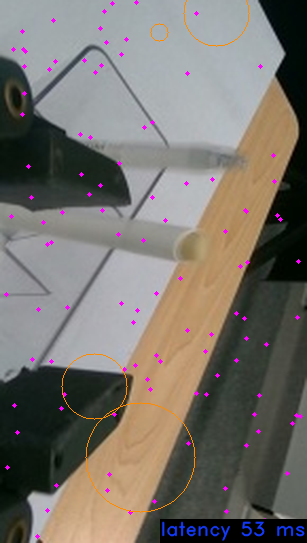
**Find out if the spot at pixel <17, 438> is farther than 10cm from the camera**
no

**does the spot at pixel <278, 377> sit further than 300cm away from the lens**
no

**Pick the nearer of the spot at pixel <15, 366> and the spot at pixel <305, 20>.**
the spot at pixel <15, 366>

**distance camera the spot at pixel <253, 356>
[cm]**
158.1cm

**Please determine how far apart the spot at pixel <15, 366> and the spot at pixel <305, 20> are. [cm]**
104.7cm

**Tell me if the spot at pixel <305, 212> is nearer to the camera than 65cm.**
no

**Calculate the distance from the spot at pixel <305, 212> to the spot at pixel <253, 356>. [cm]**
50.4cm

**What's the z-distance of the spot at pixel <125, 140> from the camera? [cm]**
21.0cm

